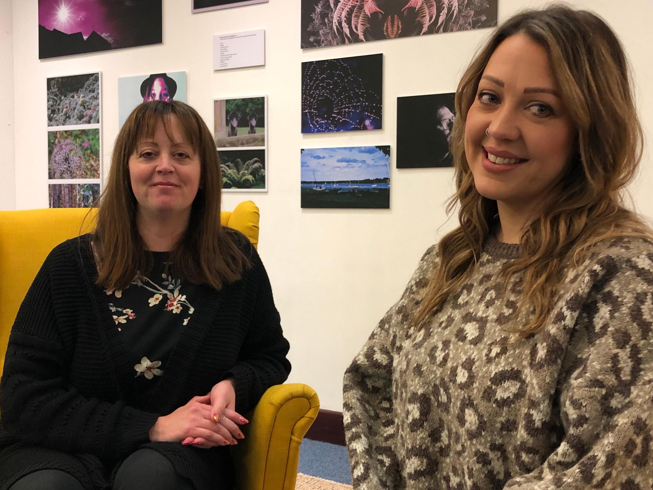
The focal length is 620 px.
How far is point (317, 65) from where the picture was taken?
2900 mm

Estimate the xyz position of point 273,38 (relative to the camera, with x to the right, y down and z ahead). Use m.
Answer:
(-0.25, -1.00, 3.01)

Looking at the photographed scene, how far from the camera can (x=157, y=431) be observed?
149 centimetres

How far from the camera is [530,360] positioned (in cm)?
88

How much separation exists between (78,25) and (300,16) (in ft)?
4.74

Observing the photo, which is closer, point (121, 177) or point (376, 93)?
point (121, 177)

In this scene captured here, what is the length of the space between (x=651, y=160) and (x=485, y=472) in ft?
6.00

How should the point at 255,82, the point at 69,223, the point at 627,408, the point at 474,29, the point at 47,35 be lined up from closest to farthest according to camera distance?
1. the point at 627,408
2. the point at 69,223
3. the point at 474,29
4. the point at 255,82
5. the point at 47,35

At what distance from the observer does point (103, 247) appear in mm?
1695

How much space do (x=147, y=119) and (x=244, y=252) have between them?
0.46m

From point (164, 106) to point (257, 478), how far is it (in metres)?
1.02

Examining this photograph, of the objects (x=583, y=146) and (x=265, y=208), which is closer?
(x=583, y=146)

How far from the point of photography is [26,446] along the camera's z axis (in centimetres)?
150

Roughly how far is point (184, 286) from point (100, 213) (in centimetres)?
32

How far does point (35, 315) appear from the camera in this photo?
1.57 meters

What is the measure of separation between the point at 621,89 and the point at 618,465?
55cm

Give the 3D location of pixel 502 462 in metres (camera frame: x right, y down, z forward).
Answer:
(0.26, 0.32, 0.91)

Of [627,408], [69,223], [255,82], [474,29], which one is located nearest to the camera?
[627,408]

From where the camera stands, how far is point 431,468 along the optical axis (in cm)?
105

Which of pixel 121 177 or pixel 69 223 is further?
pixel 69 223

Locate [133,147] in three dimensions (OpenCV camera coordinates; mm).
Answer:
(-529, -268, 1707)

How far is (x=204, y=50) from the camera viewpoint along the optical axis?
320 cm

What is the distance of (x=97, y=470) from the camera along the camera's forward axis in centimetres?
143
